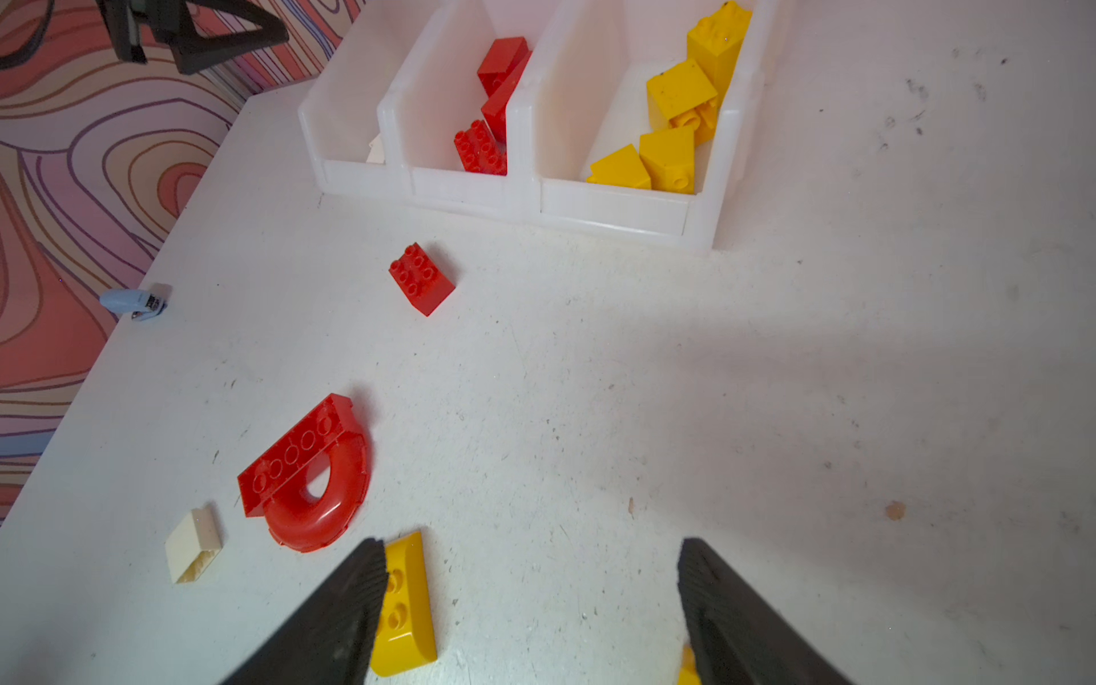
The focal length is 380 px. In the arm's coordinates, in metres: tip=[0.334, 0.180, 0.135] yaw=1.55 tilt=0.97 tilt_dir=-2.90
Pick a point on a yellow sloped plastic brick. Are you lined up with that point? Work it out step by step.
Yellow sloped plastic brick: at (618, 169)
Going straight down, the gripper lands at: (614, 554)
Error right in the picture ≈ 0.028 m
Error up in the picture ≈ 0.202 m
Picture right, in the arm's axes = (cos(yaw), sin(yaw)) = (cos(1.55), sin(1.55)) = (0.021, 1.000)
Picture up, in the arm's axes = (-sin(yaw), cos(yaw)) = (-1.000, 0.021)
Move = error right * picture right + error up * picture up = 0.028 * (0.021, 1.000) + 0.202 * (-1.000, 0.021) = (-0.201, 0.032) m
New position = tip + move = (0.334, 0.180) + (-0.201, 0.032) = (0.133, 0.212) m
Length of the move = sqrt((-0.201)^2 + 0.032^2) = 0.204 m
Lined up (within 0.02 m)? 0.204 >= 0.02, so no
